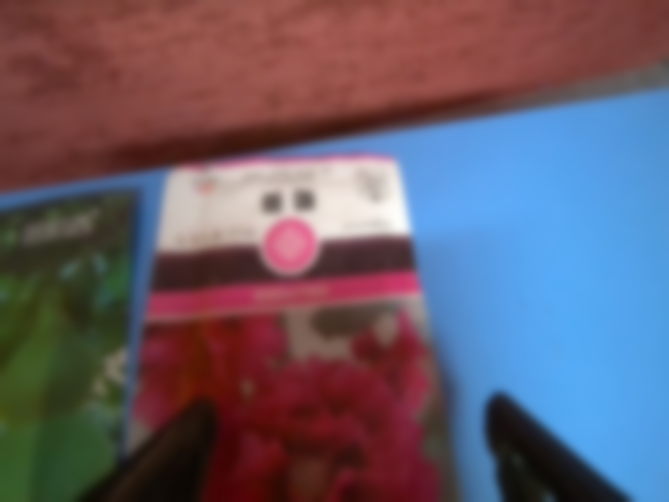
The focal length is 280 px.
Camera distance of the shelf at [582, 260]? 12.5cm
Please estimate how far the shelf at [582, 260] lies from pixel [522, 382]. 6.3cm
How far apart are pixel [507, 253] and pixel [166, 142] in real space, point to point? 32.8cm
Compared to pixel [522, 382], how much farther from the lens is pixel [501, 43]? 20.4cm
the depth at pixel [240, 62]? 25.4cm
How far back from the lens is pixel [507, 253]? 12.7cm
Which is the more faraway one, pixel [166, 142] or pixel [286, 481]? pixel [166, 142]
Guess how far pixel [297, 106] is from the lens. 31.1cm
